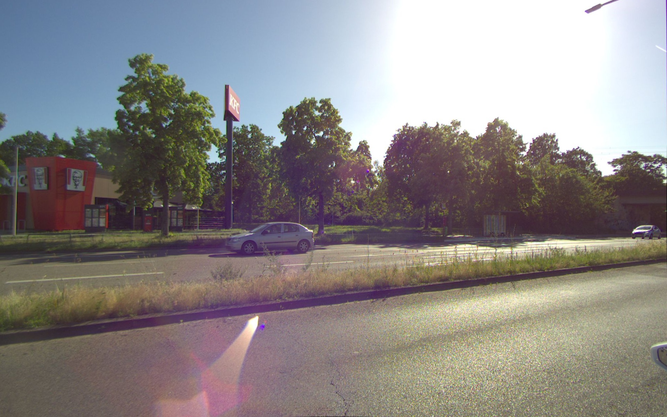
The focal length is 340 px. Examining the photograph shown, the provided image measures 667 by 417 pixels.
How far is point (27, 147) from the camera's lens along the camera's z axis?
208ft

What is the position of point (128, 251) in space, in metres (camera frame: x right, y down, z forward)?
(-9.10, 1.71, 14.95)

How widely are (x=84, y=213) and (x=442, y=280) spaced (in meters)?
32.4

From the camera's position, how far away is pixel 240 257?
12613 millimetres

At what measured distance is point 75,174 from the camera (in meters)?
29.6

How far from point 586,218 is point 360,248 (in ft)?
154

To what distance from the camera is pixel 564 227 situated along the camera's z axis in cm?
4687

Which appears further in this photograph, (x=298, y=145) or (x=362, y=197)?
(x=362, y=197)

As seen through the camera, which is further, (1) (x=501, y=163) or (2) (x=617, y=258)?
(1) (x=501, y=163)

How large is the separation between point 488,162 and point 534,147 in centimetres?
4636

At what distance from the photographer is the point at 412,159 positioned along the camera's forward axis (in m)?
42.5

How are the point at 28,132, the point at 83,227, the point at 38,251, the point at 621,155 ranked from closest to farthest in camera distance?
the point at 38,251, the point at 83,227, the point at 28,132, the point at 621,155

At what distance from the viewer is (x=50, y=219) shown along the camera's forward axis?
28566mm

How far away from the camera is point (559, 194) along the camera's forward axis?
47860 mm

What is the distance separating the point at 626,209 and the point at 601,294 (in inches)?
2499

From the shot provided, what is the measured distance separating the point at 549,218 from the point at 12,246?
183 ft

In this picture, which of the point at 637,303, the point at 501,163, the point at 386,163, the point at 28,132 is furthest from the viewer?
the point at 28,132

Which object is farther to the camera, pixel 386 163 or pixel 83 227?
pixel 386 163

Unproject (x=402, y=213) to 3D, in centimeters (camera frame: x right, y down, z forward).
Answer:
(1082, 38, 5552)

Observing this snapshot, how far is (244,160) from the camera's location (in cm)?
4926

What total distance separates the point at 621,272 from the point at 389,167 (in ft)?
117

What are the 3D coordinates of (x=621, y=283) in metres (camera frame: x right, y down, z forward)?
(6.85, 1.66, 8.20)

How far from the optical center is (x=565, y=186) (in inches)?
1820
